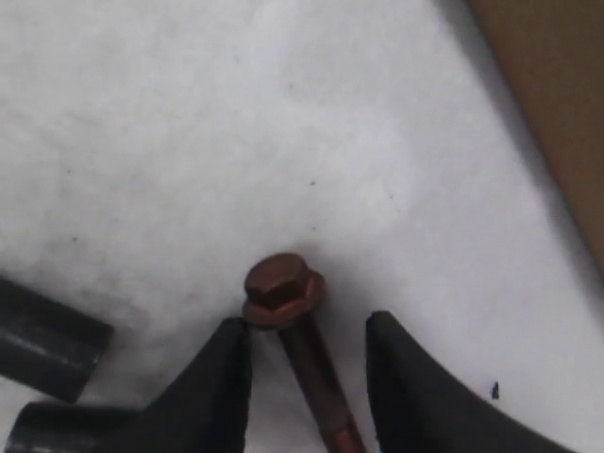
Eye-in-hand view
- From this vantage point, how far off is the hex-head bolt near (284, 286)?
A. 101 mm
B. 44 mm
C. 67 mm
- A. 101 mm
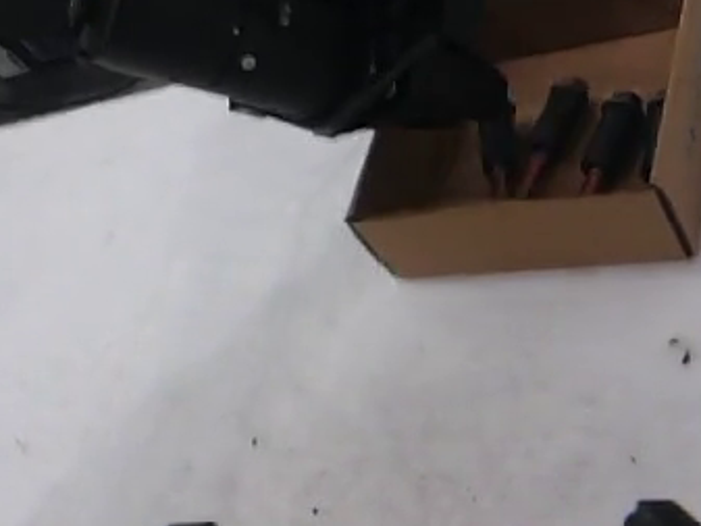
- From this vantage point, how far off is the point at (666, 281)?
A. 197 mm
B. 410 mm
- B. 410 mm
